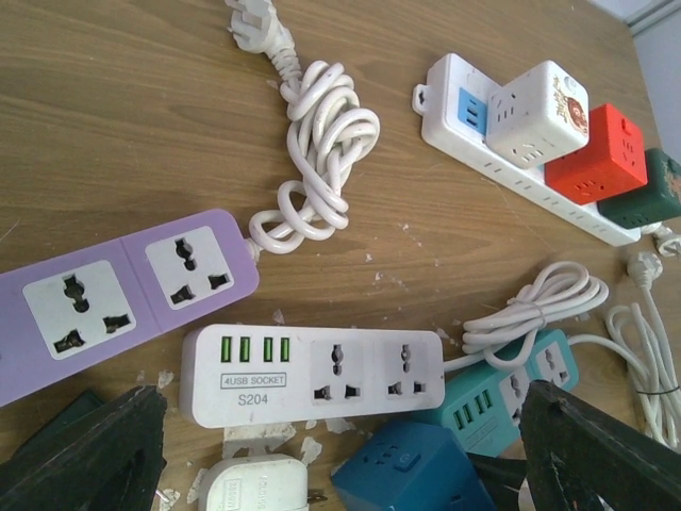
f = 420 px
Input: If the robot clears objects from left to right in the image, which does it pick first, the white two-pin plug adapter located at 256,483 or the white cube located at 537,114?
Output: the white two-pin plug adapter
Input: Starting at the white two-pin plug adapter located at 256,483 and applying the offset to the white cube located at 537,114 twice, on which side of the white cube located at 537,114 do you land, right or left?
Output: right
